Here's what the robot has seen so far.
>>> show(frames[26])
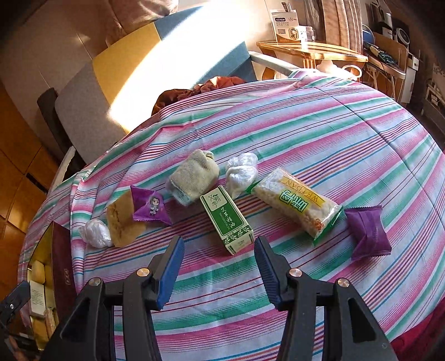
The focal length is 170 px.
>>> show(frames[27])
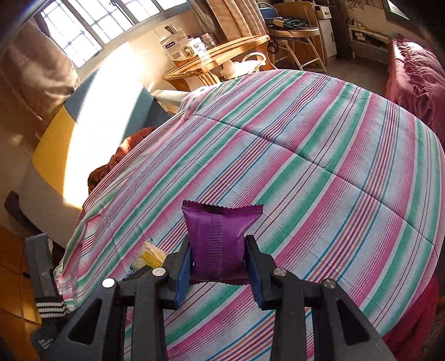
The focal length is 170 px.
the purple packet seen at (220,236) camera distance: 102 mm.
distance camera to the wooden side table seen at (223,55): 582 mm.
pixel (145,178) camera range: 346 mm.
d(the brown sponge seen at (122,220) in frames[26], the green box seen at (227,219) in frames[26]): 147 mm.
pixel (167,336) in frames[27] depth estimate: 159 mm.
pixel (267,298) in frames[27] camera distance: 64 mm.
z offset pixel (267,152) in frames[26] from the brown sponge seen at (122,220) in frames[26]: 40 mm.
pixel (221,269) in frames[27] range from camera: 99 mm.
